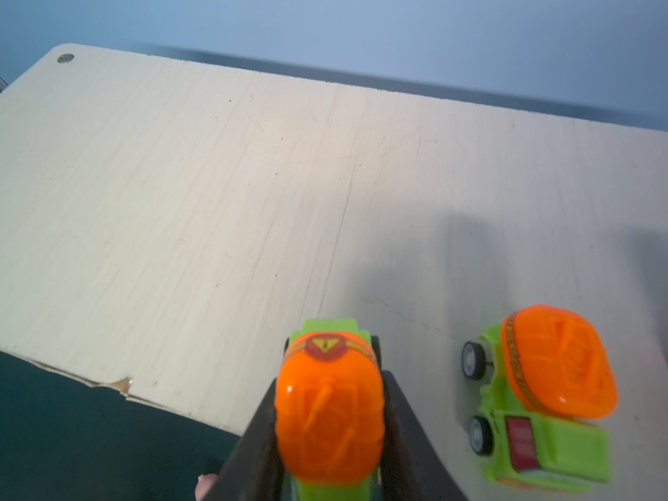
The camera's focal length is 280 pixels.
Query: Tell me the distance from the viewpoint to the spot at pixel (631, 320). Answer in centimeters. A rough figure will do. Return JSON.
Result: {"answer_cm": 13}
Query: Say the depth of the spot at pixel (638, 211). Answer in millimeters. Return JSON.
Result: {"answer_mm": 150}
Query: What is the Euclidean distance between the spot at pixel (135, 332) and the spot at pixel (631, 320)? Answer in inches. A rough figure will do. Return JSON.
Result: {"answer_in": 8}
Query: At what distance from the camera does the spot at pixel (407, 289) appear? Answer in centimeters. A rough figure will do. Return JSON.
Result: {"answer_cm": 13}
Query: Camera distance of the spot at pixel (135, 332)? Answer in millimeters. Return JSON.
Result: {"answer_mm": 120}
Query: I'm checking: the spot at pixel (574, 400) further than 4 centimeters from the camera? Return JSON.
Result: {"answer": true}
